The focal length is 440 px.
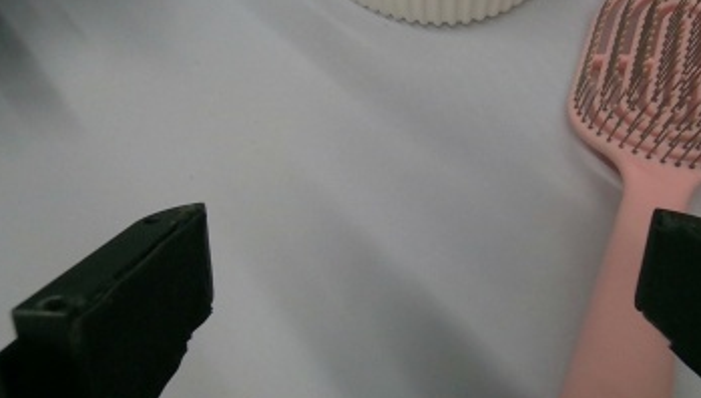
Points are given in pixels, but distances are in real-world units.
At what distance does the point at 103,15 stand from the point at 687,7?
318mm

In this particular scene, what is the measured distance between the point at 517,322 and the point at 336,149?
0.103 m

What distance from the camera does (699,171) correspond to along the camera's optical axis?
14.4 cm

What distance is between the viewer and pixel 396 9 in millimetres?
216

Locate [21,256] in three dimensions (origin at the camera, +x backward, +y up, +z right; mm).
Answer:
(-203, -25, -145)

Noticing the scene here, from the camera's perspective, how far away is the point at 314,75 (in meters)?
0.220

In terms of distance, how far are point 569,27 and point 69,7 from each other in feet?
0.984

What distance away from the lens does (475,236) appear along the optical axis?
168mm

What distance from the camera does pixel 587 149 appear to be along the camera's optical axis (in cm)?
17.6

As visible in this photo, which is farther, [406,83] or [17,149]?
[17,149]

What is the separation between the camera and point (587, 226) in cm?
16.2

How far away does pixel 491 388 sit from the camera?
14.4cm

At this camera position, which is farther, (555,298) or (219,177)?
(219,177)

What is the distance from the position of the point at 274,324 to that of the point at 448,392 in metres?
0.067

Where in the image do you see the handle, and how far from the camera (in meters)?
(625, 344), 0.124 meters

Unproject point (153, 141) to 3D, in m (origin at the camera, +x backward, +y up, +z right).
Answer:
(-0.219, 0.028, -0.096)

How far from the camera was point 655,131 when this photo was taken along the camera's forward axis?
157 millimetres

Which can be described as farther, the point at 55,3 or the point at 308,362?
the point at 55,3
